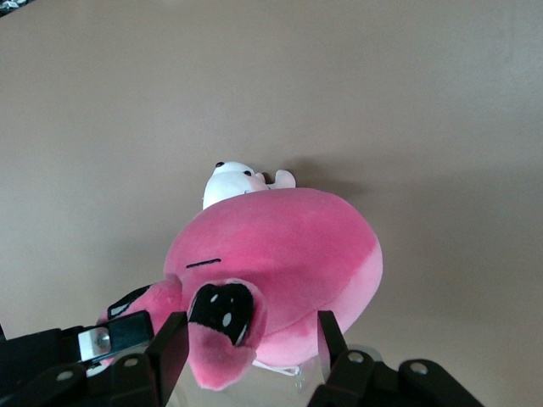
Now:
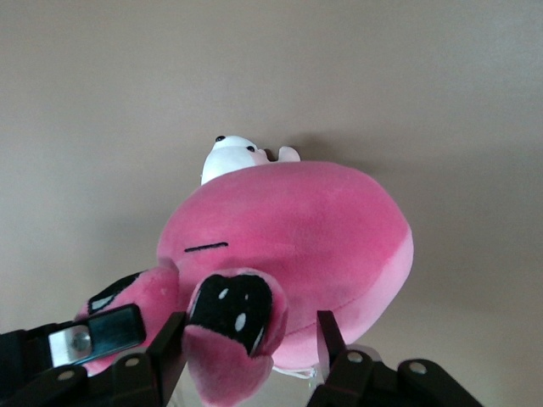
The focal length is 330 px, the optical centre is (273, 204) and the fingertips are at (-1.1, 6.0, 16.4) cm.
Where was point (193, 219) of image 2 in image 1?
[193, 240]
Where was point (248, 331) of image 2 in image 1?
[233, 327]
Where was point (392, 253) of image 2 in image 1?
[359, 265]
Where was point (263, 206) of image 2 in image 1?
[249, 228]
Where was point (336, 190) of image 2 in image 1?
[311, 213]
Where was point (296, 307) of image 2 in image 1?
[276, 309]
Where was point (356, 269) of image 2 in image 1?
[327, 278]
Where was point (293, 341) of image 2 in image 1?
[277, 339]
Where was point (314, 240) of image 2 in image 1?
[290, 255]
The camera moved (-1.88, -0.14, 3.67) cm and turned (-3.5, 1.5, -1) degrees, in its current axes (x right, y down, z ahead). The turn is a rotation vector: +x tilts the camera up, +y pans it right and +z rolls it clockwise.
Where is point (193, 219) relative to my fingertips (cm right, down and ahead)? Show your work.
Match in image 1: (193, 240)
Lens distortion: small
Without the rotation = (193, 240) rotated by (3.5, -1.5, 1) degrees = (184, 218)
Disparity in x = 184 - 193 = -9 px, too small to triangulate
Depth ≈ 19.0 cm
Right of the camera = (x - centre x) · depth / focal length = (193 - 273) · 19.0 / 330 = -4.6 cm
Down from the camera = (y - centre y) · depth / focal length = (219 - 204) · 19.0 / 330 = 0.9 cm
From the fingertips = (right, down, depth) - fingertips = (-4.6, 0.9, 19.0) - (-1.1, 6.0, 16.4) = (-3.5, -5.1, 2.6) cm
Is that point where the fingertips would close? no
